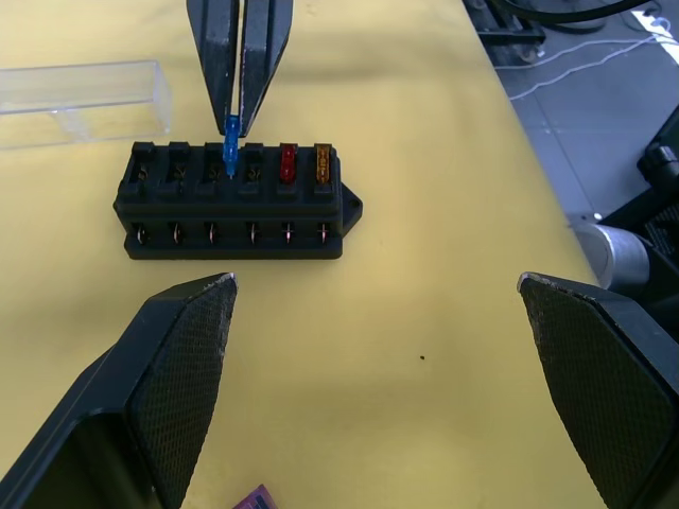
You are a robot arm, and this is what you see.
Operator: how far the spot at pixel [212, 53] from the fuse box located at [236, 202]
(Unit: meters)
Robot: 0.054
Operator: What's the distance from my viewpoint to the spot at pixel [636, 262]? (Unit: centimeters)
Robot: 36.8
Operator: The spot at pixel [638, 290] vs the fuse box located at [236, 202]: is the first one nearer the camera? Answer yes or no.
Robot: No.
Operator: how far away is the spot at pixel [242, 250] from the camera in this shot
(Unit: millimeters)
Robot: 179
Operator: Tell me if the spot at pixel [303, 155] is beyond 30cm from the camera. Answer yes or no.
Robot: No.
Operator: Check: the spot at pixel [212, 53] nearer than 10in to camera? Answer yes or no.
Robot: Yes.
